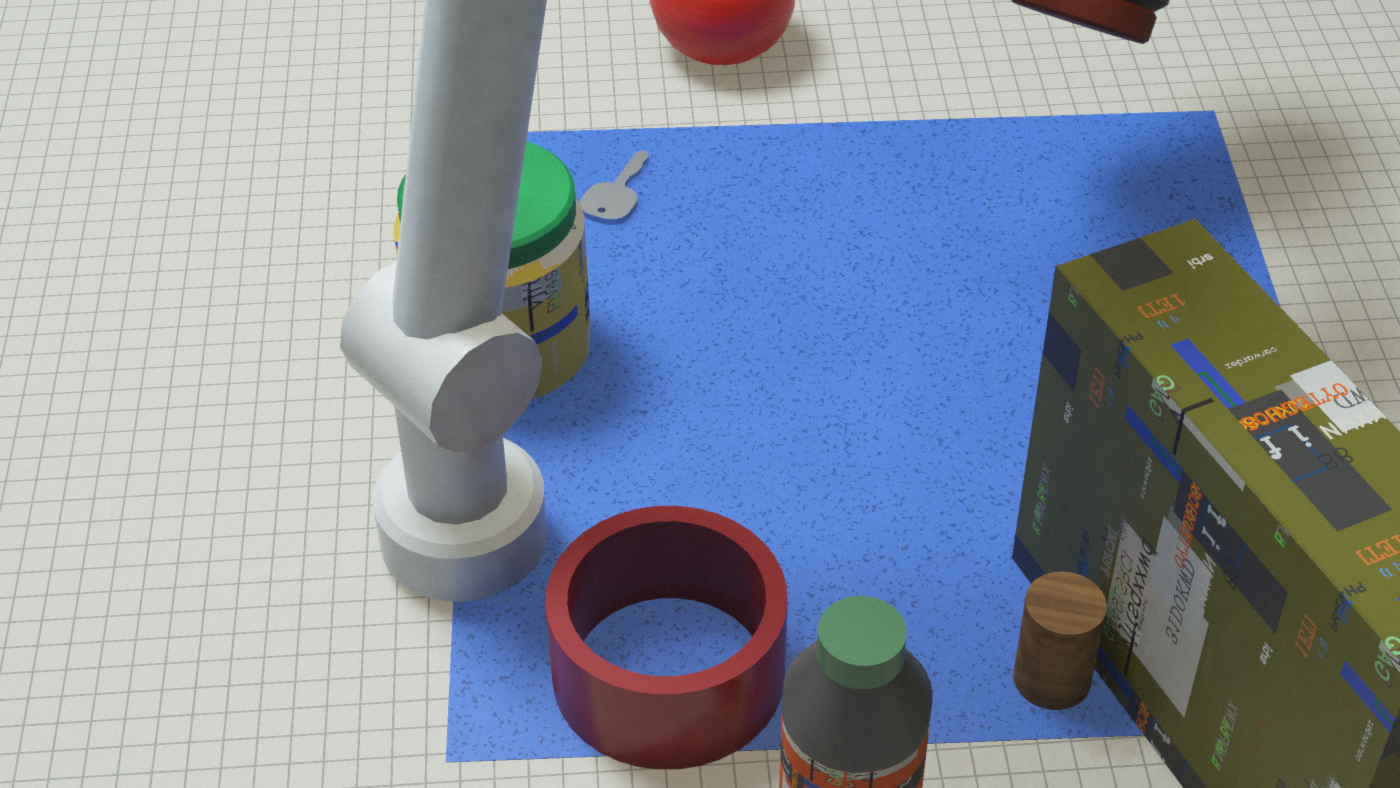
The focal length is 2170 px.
Q: Distance of the bottle located at x=856, y=703 relative to the key located at x=614, y=195? A rough figure will do. Tell me briefly.
A: It comes to 394 mm.
Q: Say the depth of the key located at x=614, y=195. A rough figure will do. Tell me briefly.
A: I'd say 1059 mm.
Q: Along the viewing direction, how far away is the cylinder located at x=1059, y=640? A rough figure will do. Tell me briefly.
A: Looks like 816 mm.
Q: Judge whether the bottle located at x=856, y=703 lies more than 1000 mm away from the camera. Answer yes or no.
A: no
Q: For pixel x=838, y=27 and pixel x=394, y=551, which is farther from the camera? Tell me briefly.
A: That would be pixel x=838, y=27.
Q: the depth at pixel x=1382, y=186? A rough figure will do. Tell me briefly.
A: It's 1067 mm away.
Q: Estimate the distance between the camera and pixel x=1359, y=677. A rough figure will do. Tell me briefly.
A: 682 mm from the camera.
